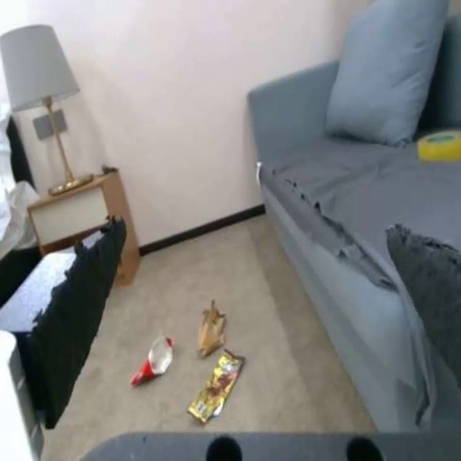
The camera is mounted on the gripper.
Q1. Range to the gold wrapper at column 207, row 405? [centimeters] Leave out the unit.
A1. 84

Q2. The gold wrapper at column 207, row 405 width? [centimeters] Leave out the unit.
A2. 7

